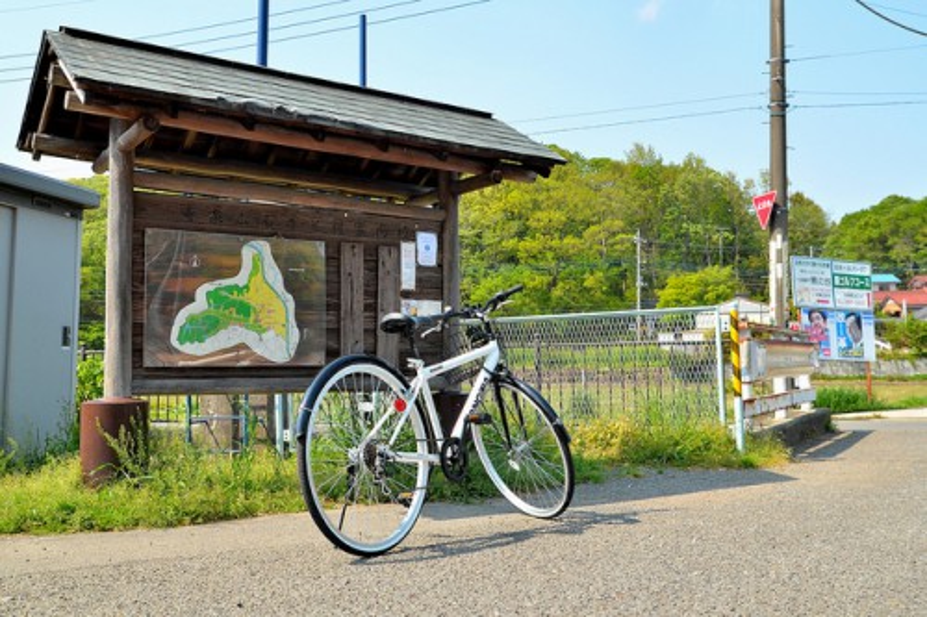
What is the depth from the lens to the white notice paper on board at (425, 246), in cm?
768.8
